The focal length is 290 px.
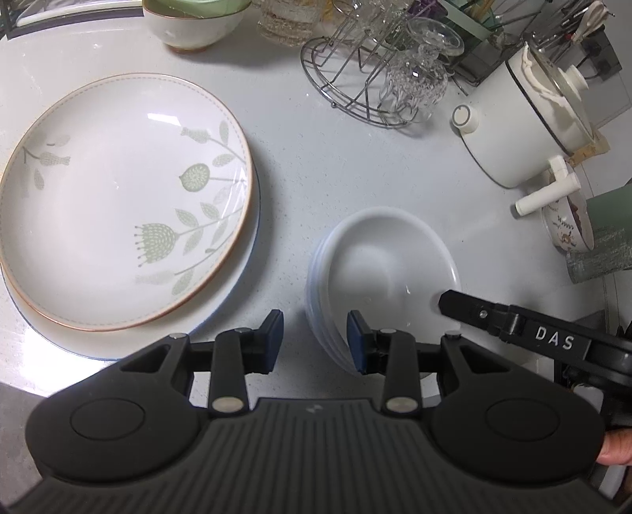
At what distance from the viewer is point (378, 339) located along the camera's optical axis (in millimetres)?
111

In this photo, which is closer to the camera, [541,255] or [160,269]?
[160,269]

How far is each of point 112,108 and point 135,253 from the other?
12.2cm

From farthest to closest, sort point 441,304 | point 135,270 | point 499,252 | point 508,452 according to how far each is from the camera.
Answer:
point 499,252 → point 441,304 → point 135,270 → point 508,452

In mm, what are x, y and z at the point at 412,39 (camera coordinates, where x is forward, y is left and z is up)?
(220, -92, 200)

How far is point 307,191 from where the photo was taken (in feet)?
0.83

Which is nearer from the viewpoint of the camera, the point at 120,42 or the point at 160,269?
the point at 160,269

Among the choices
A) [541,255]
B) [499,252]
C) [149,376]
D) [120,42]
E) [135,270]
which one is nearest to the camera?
[149,376]

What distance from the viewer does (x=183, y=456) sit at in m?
0.04

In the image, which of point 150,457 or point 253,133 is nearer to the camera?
point 150,457

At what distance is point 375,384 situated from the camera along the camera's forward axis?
0.730 ft

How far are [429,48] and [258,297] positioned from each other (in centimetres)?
27.3

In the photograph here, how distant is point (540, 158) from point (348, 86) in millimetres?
280

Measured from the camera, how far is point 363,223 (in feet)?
0.63

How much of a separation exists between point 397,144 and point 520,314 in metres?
0.24

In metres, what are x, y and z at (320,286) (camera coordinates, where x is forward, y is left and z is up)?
(0.173, -0.003, -0.022)

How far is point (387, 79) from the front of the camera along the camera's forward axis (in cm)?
27.1

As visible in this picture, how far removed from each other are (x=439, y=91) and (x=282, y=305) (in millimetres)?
261

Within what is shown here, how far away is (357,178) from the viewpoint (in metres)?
0.28

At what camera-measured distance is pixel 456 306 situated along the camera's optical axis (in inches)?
7.33

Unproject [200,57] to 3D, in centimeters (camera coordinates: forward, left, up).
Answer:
(25.5, 12.6, 20.8)

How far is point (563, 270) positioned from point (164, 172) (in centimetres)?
65.2

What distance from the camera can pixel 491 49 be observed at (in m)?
0.41
